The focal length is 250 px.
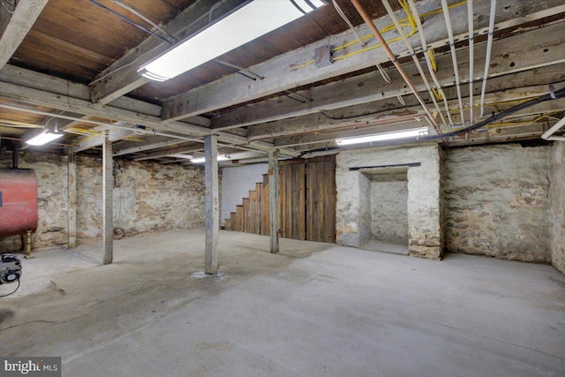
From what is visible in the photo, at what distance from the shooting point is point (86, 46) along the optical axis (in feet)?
5.69

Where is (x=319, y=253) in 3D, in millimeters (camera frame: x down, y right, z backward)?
(1226, 688, -4676)

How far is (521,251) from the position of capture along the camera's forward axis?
421 centimetres

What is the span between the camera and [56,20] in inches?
57.6

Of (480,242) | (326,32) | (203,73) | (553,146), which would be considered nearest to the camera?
(326,32)

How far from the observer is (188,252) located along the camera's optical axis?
4863 millimetres

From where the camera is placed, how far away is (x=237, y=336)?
79.7 inches

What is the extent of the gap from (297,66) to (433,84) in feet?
3.67

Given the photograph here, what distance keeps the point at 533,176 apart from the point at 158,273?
6.15 m

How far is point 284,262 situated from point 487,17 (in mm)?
3693

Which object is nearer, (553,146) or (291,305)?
(291,305)

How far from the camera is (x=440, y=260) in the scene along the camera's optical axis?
4.20 metres

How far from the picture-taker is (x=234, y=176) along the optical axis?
26.1ft

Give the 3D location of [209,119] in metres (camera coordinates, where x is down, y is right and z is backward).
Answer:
(-0.96, -1.02, -3.48)

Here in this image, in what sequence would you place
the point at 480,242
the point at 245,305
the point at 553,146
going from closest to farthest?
the point at 245,305 < the point at 553,146 < the point at 480,242

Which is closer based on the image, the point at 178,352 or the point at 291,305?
the point at 178,352

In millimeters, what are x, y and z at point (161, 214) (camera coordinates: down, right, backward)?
(765, -3507, -7199)

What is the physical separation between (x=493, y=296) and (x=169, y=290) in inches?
146

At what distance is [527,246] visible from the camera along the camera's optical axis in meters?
4.16

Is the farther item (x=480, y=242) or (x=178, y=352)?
(x=480, y=242)

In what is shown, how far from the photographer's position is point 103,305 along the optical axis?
258 cm

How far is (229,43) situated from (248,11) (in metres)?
0.26

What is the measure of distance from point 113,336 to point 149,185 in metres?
5.63
